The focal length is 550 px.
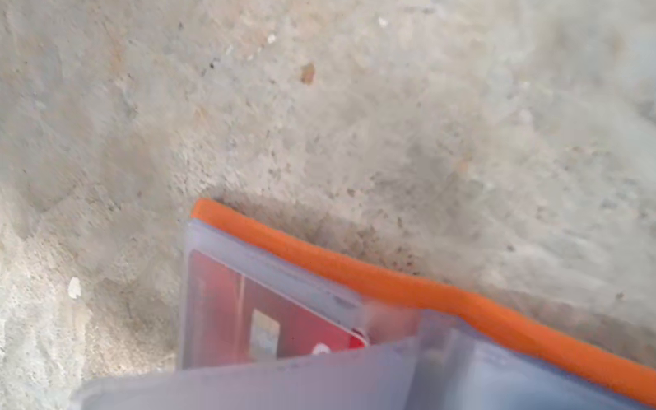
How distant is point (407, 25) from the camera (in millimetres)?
107

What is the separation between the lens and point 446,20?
0.10m

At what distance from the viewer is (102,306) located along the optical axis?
17.9 centimetres

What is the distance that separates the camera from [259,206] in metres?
0.13

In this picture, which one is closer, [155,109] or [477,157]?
[477,157]

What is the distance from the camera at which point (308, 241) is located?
0.12 metres

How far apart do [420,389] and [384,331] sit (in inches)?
0.51

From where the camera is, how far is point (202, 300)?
147 mm

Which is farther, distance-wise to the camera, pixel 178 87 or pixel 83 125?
pixel 83 125

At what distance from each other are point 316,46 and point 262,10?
1.7 cm

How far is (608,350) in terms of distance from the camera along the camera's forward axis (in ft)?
0.28

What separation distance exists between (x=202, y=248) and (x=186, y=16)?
0.171 ft

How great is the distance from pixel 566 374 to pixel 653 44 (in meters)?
0.05

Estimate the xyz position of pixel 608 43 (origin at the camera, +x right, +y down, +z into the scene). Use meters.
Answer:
(0.041, -0.021, 0.087)

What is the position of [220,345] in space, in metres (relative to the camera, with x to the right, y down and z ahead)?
(-0.029, 0.035, 0.143)

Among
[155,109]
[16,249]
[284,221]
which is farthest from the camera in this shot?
[16,249]

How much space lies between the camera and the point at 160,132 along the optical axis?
0.502 feet
